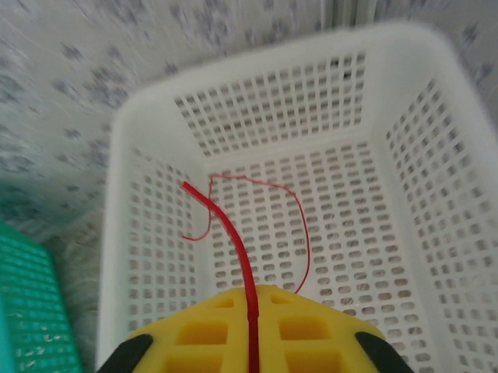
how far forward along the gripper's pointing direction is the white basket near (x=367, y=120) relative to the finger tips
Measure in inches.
Around 8.8 inches
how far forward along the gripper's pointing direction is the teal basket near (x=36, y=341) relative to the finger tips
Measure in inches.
Around 3.8 inches
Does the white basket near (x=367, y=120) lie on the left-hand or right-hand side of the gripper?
Right
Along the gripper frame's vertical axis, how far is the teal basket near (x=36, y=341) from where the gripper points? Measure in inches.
5.6 inches down
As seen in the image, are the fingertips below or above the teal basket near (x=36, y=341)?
Above
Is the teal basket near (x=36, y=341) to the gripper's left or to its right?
Left
